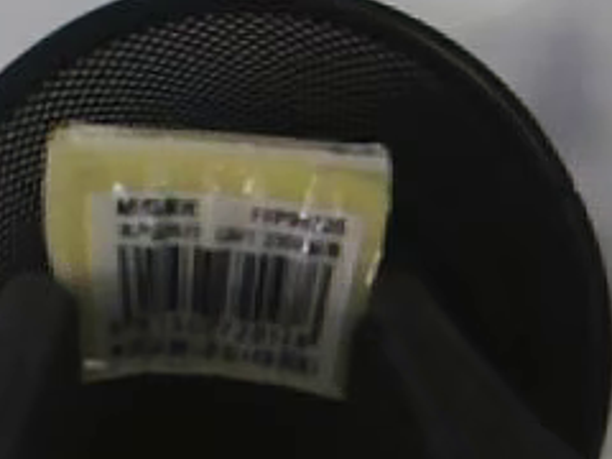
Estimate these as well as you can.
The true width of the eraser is 3.0cm.
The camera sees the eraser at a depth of 11.0cm.
